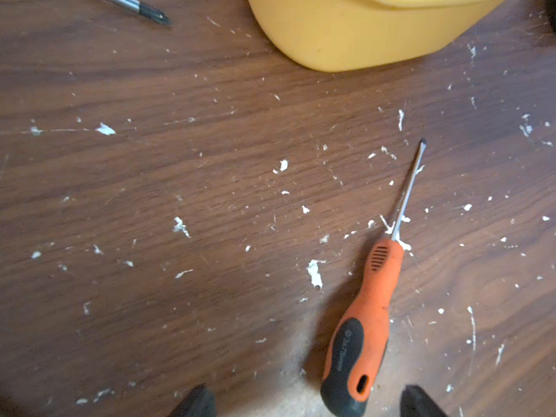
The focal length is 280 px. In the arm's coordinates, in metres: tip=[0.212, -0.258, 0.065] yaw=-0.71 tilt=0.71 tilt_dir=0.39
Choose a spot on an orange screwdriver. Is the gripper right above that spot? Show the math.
Orange screwdriver: at (358, 342)
Going straight down, the gripper lands at: (269, 354)
Gap right in the picture ~ 0.036 m
Gap up in the picture ~ 0.007 m
Picture right, in the arm's axes = (cos(yaw), sin(yaw)) = (cos(-0.71), sin(-0.71)) = (0.758, -0.652)
Picture up, in the arm's axes = (-sin(yaw), cos(yaw)) = (0.652, 0.758)
Move = gap right * picture right + gap up * picture up = 0.036 * (0.758, -0.652) + 0.007 * (0.652, 0.758) = (0.032, -0.018) m
New position = tip + move = (0.212, -0.258) + (0.032, -0.018) = (0.244, -0.276) m
Distance to move = sqrt(0.032**2 + (-0.018)**2) = 0.037 m
Lined up (within 0.02 m)? 0.037 >= 0.02, so no
